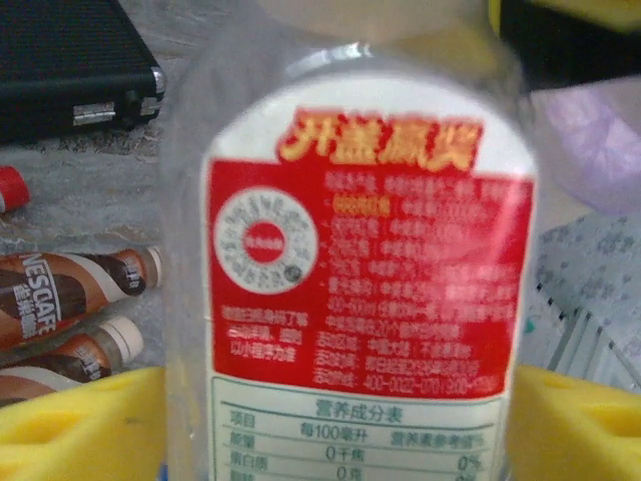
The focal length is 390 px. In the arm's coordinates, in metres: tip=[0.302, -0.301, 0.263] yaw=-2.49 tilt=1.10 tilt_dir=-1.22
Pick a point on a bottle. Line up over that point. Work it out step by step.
Bottle: pixel (351, 250)
Spot straight below the gripper: (330, 388)
Error right in the picture ≈ -0.021 m (measured in the arm's xy plane; from this camera angle, the point appears right of the landing spot)
Error up in the picture ≈ 0.009 m
Picture right, in the arm's axes = (cos(yaw), sin(yaw)) = (cos(-2.49), sin(-2.49)) = (-0.795, -0.606)
Picture up, in the arm's axes = (-sin(yaw), cos(yaw)) = (0.606, -0.795)
Move = error right × picture right + error up × picture up = -0.021 × (-0.795, -0.606) + 0.009 × (0.606, -0.795) = (0.022, 0.006) m
Goal = tip + move = (0.302, -0.301) + (0.022, 0.006) = (0.324, -0.295) m
Distance to move = √(0.022² + 0.006²) = 0.023 m
Lined up already (within 0.02 m)? 0.023 ≥ 0.02, so no
